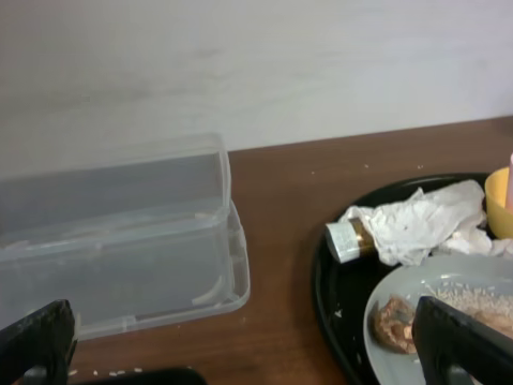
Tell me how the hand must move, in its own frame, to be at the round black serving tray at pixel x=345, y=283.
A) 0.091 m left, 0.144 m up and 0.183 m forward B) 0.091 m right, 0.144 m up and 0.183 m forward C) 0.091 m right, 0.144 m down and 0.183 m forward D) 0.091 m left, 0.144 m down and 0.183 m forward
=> C
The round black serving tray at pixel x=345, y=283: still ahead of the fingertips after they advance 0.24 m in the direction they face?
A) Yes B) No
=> B
